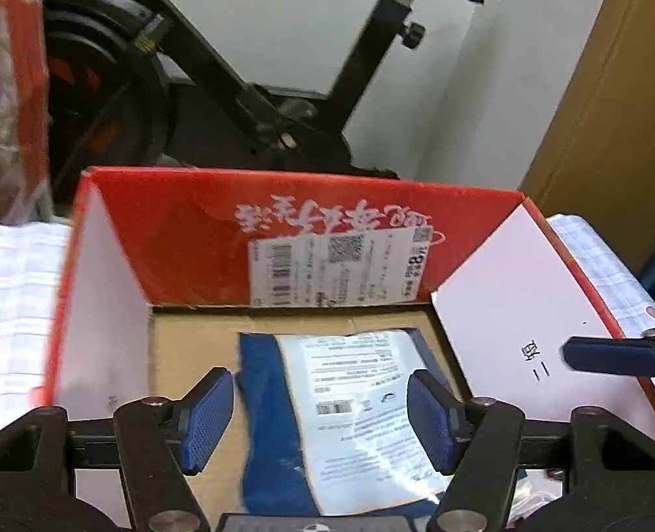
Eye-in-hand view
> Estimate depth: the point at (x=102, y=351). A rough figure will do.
220 millimeters.
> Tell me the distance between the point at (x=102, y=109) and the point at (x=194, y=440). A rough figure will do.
965 millimeters.
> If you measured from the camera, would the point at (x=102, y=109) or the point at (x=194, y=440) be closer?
The point at (x=194, y=440).
